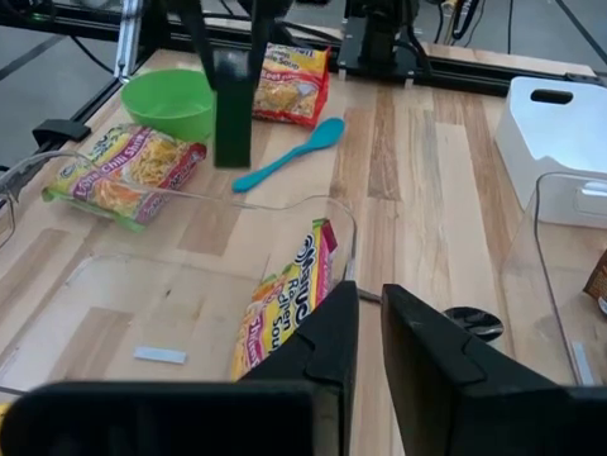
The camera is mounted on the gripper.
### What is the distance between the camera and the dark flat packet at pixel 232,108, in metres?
0.32 m

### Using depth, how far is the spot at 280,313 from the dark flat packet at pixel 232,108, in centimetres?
16 cm

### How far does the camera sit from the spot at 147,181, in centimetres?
42 cm

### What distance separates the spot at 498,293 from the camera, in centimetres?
38 cm

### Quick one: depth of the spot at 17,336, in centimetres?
34 cm

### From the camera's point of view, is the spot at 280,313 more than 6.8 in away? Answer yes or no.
yes

